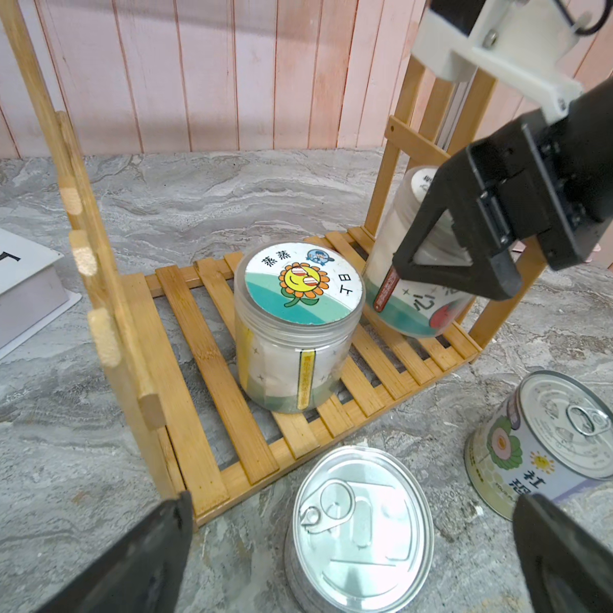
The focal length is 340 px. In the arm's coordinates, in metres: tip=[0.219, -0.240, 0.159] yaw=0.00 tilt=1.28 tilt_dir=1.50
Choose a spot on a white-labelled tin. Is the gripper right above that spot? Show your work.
White-labelled tin: at (550, 445)
Spot straight below the gripper: (311, 579)
Error right in the image ≈ 0.138 m
Error up in the image ≈ 0.064 m
Image right, in the arm's axes = (cos(yaw), sin(yaw)) = (cos(0.00), sin(0.00)) = (1.000, 0.000)
Image up, in the arm's axes = (-sin(yaw), cos(yaw)) = (0.000, 1.000)
Move = error right × image right + error up × image up = 0.138 × (1.000, 0.000) + 0.064 × (0.000, 1.000) = (0.138, 0.064) m
New position = tip + move = (0.219, -0.240) + (0.138, 0.064) = (0.357, -0.176) m
Distance to move = √(0.138² + 0.064²) = 0.152 m
Lined up (within 0.02 m)? 0.152 ≥ 0.02, so no
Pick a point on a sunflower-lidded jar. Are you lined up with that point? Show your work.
Sunflower-lidded jar: at (298, 286)
Spot straight below the gripper: (311, 579)
Error right in the image ≈ -0.026 m
Error up in the image ≈ 0.126 m
Image right, in the arm's axes = (cos(yaw), sin(yaw)) = (cos(0.00), sin(0.00)) = (1.000, 0.000)
Image up, in the arm's axes = (-sin(yaw), cos(yaw)) = (0.000, 1.000)
Move = error right × image right + error up × image up = -0.026 × (1.000, 0.000) + 0.126 × (0.000, 1.000) = (-0.026, 0.126) m
New position = tip + move = (0.219, -0.240) + (-0.026, 0.126) = (0.193, -0.114) m
Distance to move = √((-0.026)² + 0.126²) = 0.129 m
Lined up (within 0.02 m)? 0.129 ≥ 0.02, so no
